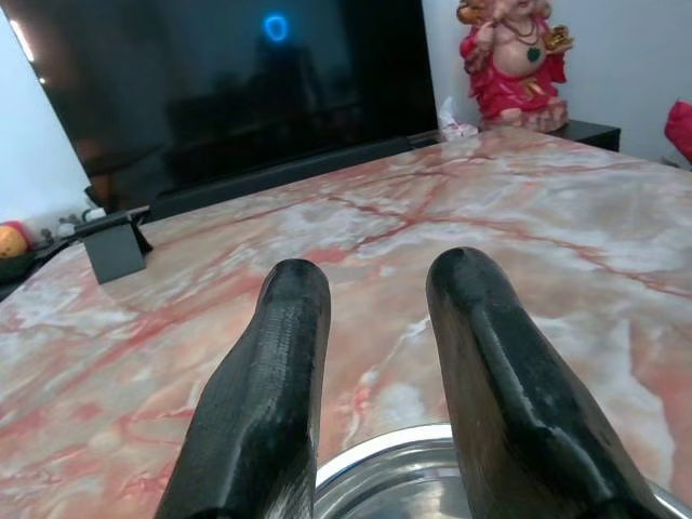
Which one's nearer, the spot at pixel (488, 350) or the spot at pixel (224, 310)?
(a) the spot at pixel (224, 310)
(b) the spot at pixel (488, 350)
b

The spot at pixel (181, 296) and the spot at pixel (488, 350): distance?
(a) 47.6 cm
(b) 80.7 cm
a

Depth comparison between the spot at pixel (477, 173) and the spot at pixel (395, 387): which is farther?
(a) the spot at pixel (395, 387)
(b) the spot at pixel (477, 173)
b

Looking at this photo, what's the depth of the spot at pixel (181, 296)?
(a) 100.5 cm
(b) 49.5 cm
b

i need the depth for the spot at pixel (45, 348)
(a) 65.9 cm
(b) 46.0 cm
b

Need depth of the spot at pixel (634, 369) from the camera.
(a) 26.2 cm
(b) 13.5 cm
a

